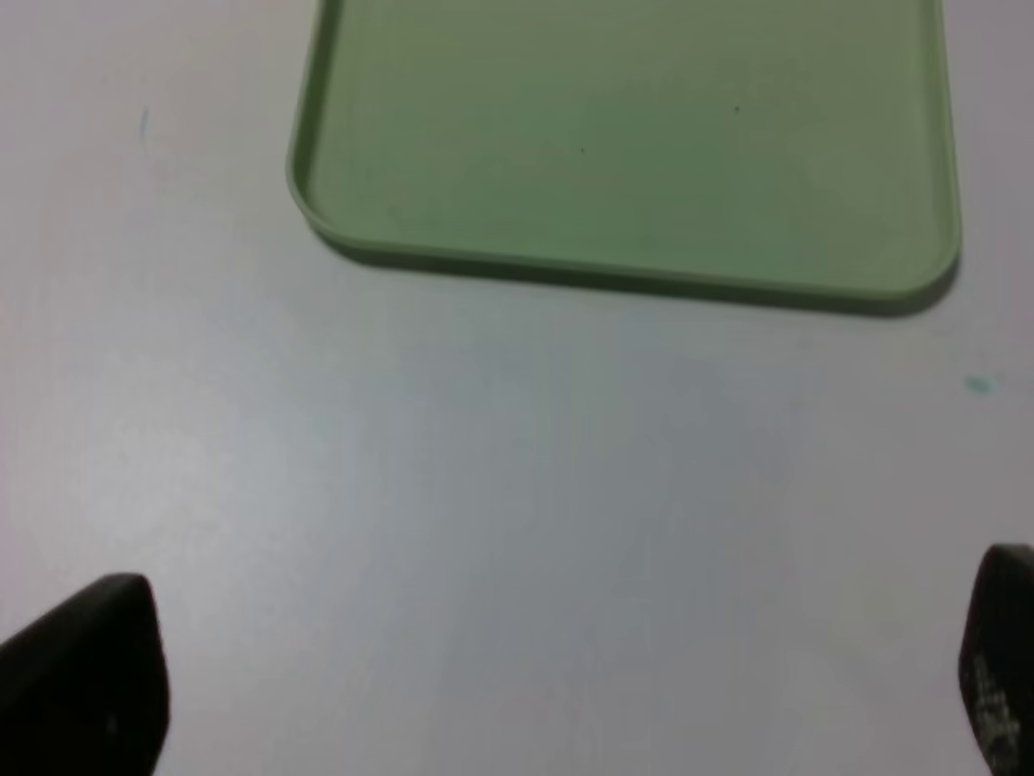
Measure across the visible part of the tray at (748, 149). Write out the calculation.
Real size ≈ 26.3 cm
Edges: (291, 156), (952, 156)
Size in the image = 952 - 291 = 661 px
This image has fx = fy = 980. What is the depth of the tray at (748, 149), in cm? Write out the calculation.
Depth = focal length × real size / size in the image = 980 × 26.3 / 661 = 39.0 cm
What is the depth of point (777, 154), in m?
0.40
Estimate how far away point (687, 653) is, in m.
0.33
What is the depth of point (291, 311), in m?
0.37
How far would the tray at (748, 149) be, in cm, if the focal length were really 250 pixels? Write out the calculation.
Depth = focal length × real size / size in the image = 250 × 26.3 / 661 = 9.9 cm
